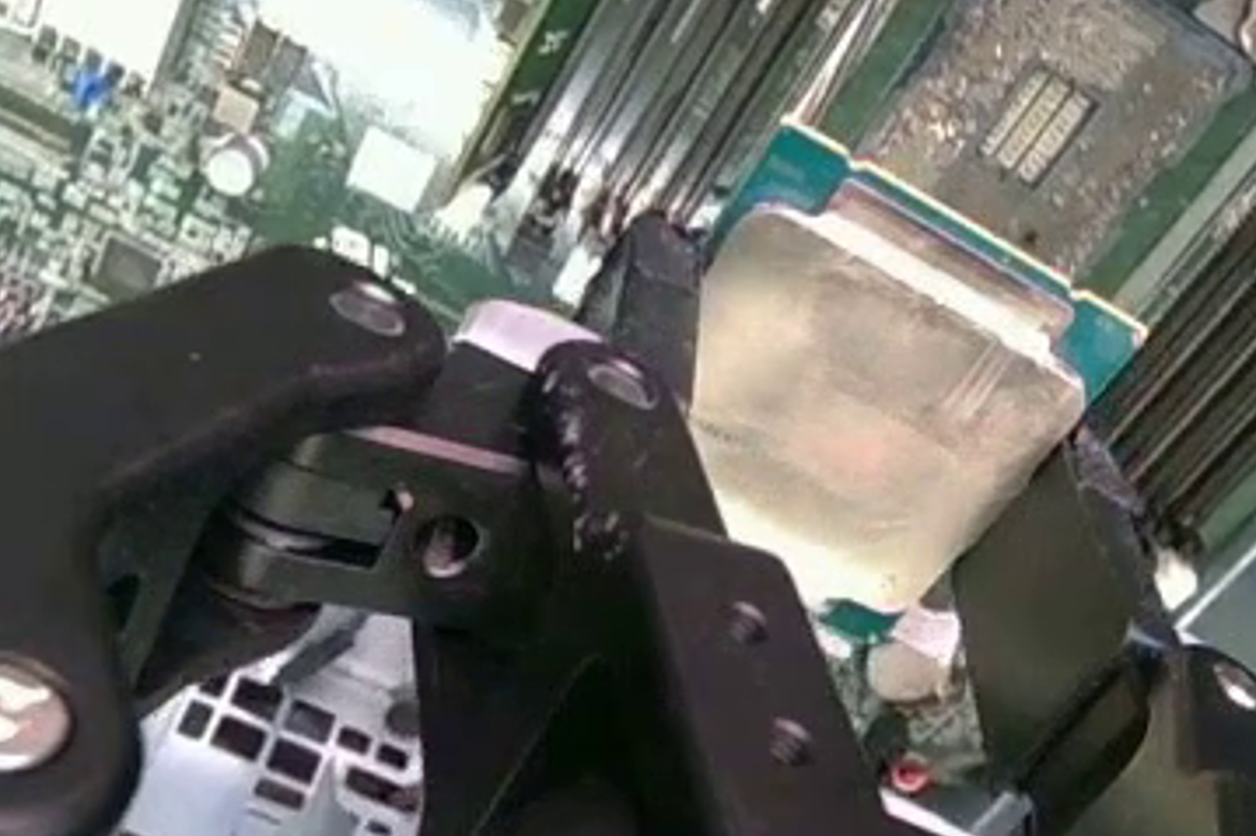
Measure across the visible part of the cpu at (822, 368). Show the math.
Physical size ~ 4.1 cm
Opposite edges: (701, 296), (1019, 487)
Apparent size = sqrt((1019 - 701)**2 + (487 - 296)**2) = 371 px
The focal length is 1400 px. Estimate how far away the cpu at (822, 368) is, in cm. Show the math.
Distance from the camera = focal length * physical size / apparent size = 1400 * 4.1 / 371 = 15.5 cm
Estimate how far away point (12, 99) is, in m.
0.246
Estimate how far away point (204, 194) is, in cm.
25.6
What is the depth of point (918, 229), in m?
0.137
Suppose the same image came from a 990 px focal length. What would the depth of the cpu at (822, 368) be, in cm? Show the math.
Distance from the camera = focal length * physical size / apparent size = 990 * 4.1 / 371 = 10.9 cm
